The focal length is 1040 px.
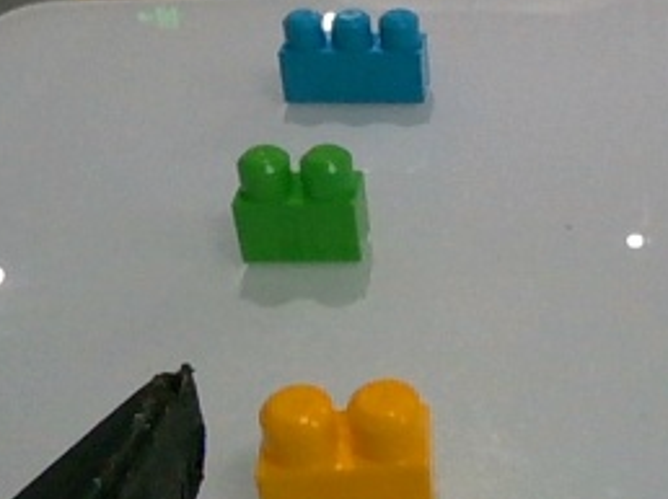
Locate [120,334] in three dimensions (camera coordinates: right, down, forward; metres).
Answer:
(-0.103, 0.041, 0.538)

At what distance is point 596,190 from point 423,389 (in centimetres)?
18.8

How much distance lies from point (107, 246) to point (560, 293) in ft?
0.832

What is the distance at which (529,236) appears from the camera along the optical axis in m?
0.562

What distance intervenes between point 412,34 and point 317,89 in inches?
3.08

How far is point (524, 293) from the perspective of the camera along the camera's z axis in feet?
1.714

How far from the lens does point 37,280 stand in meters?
0.586

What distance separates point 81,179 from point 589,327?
339mm

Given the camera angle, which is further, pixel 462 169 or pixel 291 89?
pixel 291 89

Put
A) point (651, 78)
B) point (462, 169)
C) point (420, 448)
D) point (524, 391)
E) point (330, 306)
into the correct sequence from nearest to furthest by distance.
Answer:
1. point (420, 448)
2. point (524, 391)
3. point (330, 306)
4. point (462, 169)
5. point (651, 78)

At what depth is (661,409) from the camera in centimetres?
44.4

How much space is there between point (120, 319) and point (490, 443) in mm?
207

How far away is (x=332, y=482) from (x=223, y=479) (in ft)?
0.226

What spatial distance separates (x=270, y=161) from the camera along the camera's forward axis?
536 mm

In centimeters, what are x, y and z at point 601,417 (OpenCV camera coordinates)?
(11.6, 7.3, 44.4)

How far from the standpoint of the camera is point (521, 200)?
592mm

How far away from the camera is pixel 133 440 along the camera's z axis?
0.093 m

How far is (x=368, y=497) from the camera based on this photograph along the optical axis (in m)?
0.395

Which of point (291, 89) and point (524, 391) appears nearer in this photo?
point (524, 391)

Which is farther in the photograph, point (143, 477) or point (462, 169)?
point (462, 169)

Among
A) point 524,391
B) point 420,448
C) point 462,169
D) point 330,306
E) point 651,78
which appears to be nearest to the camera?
point 420,448

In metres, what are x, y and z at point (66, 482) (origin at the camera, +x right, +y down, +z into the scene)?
(-0.021, 0.018, 0.089)

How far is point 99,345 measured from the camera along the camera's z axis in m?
0.532
